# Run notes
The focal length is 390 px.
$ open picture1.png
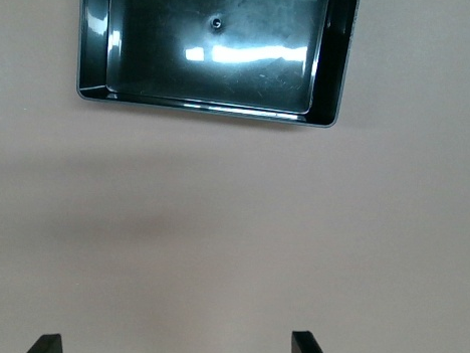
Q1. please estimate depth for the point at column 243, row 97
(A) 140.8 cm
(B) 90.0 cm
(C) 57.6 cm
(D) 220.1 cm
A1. (C) 57.6 cm

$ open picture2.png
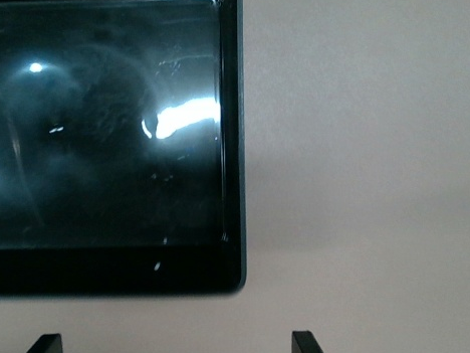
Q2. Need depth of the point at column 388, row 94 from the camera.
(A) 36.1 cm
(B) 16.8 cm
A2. (A) 36.1 cm

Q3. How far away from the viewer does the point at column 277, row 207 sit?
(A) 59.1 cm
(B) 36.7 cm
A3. (B) 36.7 cm

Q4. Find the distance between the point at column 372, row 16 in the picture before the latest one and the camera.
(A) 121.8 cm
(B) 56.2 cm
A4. (B) 56.2 cm

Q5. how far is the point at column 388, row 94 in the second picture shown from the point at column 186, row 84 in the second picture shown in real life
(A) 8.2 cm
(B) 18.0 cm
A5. (B) 18.0 cm

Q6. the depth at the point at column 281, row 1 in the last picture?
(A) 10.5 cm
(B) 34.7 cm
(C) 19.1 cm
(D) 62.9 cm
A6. (B) 34.7 cm

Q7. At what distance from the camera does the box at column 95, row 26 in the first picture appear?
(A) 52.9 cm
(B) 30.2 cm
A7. (A) 52.9 cm

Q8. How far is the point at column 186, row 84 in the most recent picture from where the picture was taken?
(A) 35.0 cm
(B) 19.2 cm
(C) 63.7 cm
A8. (A) 35.0 cm

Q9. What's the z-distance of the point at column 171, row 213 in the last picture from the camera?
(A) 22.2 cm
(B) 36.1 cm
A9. (B) 36.1 cm

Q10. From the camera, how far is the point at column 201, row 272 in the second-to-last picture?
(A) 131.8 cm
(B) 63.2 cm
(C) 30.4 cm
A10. (B) 63.2 cm

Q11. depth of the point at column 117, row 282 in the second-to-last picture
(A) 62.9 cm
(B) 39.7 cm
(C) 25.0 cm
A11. (A) 62.9 cm

